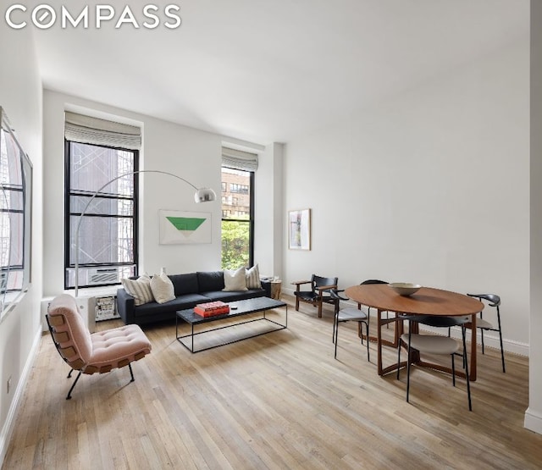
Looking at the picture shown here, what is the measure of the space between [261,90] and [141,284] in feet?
10.9

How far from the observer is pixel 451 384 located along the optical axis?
2.55m

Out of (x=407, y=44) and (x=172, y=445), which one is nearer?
(x=172, y=445)

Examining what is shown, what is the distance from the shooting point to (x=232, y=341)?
3.59 metres

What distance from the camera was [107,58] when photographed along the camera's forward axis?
3262 mm

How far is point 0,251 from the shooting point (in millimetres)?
1716

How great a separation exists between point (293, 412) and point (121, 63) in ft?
13.6

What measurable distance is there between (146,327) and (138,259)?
1.39 m

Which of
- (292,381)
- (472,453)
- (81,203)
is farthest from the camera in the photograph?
(81,203)

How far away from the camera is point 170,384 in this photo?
2576mm

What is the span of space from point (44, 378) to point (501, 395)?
4.12 metres

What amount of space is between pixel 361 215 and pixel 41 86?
5053 mm

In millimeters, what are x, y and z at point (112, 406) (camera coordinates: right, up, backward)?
(-1273, -1371, -2242)

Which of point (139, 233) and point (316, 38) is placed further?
point (139, 233)

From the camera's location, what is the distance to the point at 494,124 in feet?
10.7

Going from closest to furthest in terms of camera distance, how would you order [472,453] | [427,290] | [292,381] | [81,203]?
[472,453] < [292,381] < [427,290] < [81,203]

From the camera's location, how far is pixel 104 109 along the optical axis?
14.5ft

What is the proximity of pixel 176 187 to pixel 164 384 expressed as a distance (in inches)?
140

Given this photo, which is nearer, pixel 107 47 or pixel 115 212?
pixel 107 47

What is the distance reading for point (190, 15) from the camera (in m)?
2.64

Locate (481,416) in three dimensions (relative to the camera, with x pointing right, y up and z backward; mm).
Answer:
(1596, -1374, -2121)

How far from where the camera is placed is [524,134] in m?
3.05

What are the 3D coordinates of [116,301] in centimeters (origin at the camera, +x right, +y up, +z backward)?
(-244, -104, -442)
